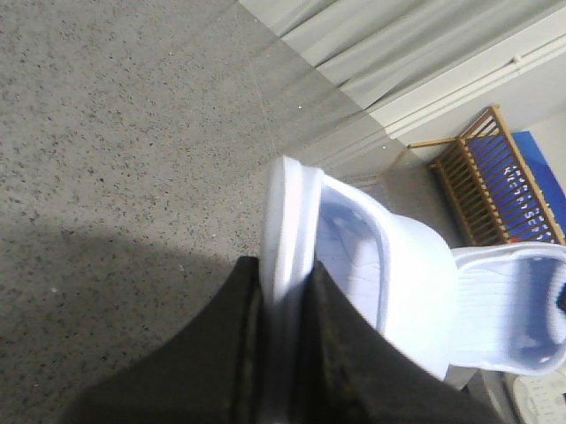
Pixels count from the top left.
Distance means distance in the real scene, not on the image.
Question: Please compute the straight-line distance between the spot at (326,200) and the spot at (515,170).
Answer: Just about 48.3 inches.

Question: Please compute the straight-line distance between the spot at (348,27) and the spot at (169,112).
Answer: Just about 19.3 inches.

Question: Please compute the straight-line distance between the spot at (156,344) and the spot at (39,110).
Answer: Just about 6.4 inches.

Question: Report the depth difference of the spot at (348,27) with respect to the spot at (169,112).
Answer: My estimate is 15.0 inches.

Question: Is the spot at (156,344) more remote from the camera than the spot at (203,330)?
Answer: yep

Question: What depth would a depth sensor at the camera report for the spot at (39,110)?
Answer: I'd estimate 10.7 inches.

Question: In this photo, does the spot at (326,200) lie less than 5 inches from the point the shot was taken from?
Answer: nope

Question: Estimate depth: the spot at (515,170).
Answer: Around 47.8 inches.

